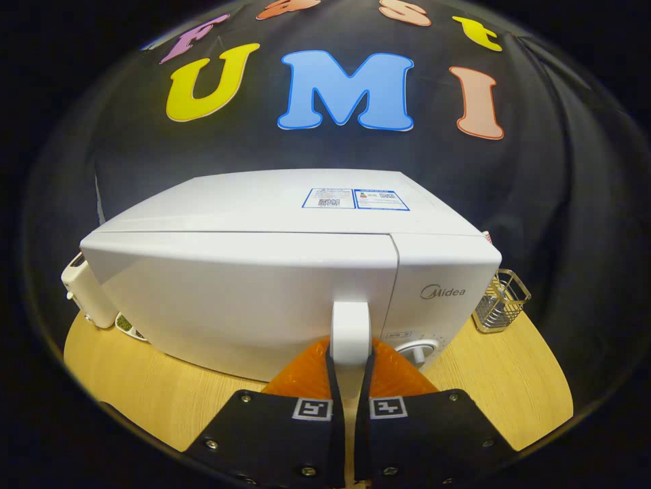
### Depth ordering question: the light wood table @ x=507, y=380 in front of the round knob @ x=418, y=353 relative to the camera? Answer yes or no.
no

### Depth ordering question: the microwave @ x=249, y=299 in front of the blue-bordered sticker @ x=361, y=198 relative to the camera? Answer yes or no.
yes

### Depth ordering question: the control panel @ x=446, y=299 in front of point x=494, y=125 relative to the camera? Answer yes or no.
yes

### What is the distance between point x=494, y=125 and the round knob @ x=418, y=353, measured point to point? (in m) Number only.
0.661

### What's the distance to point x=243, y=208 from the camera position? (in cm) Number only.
16.4

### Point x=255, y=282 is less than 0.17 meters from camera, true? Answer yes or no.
yes

